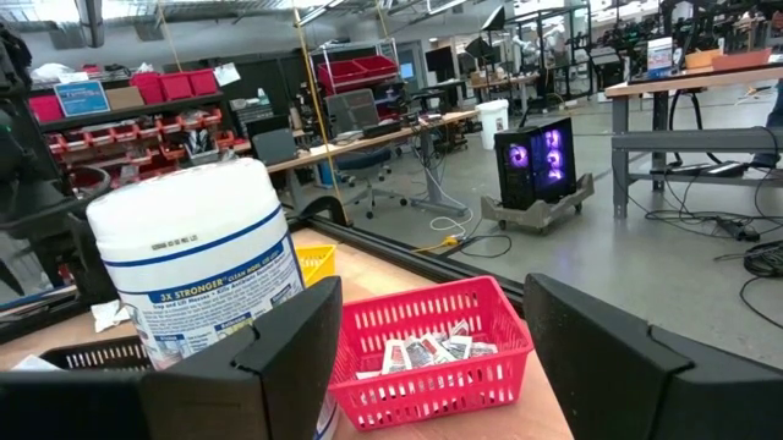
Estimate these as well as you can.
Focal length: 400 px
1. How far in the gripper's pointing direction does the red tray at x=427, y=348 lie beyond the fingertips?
179mm
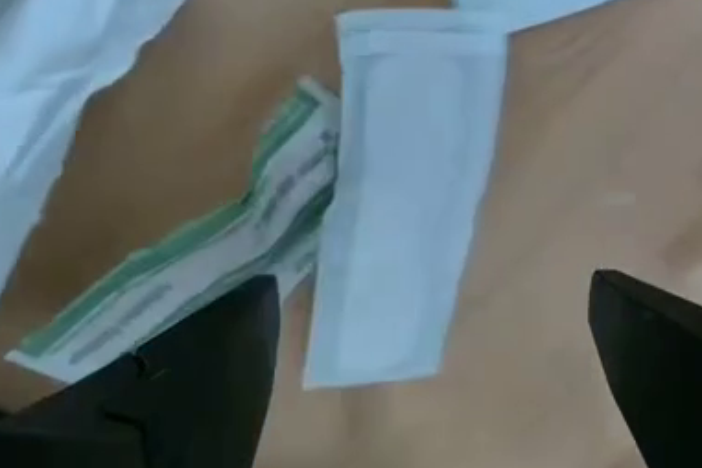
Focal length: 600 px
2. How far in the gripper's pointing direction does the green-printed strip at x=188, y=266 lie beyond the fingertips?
13mm
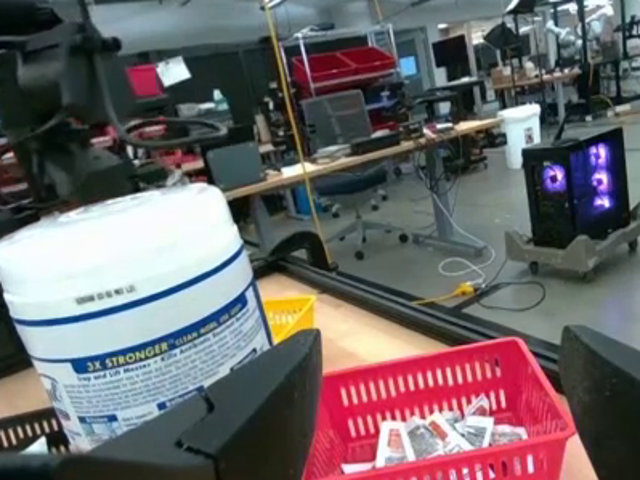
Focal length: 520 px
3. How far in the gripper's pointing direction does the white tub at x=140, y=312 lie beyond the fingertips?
62mm
